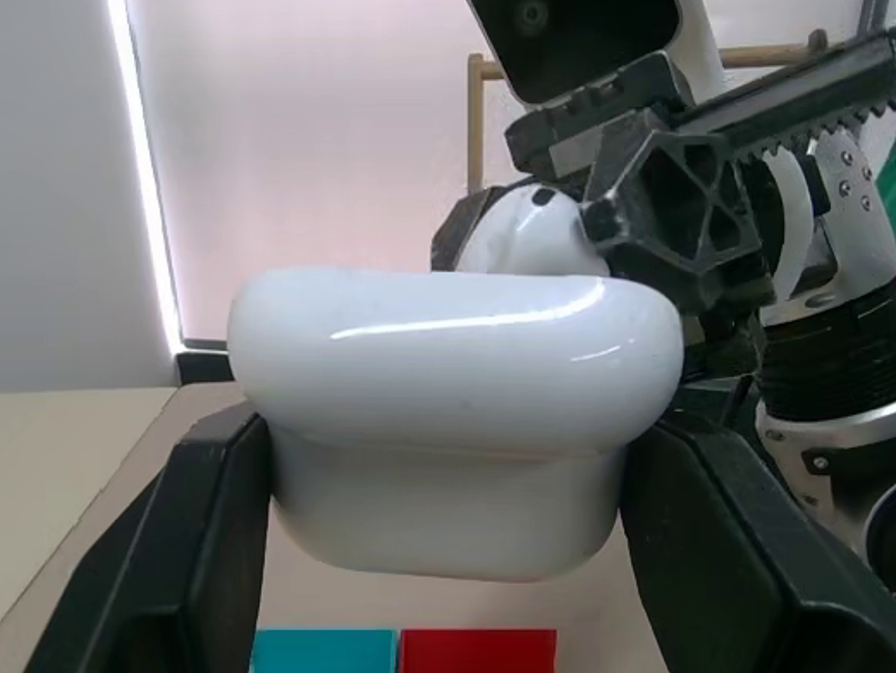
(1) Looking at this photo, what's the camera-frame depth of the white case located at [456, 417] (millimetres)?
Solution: 78 mm
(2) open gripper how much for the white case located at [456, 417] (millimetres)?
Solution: 46 mm
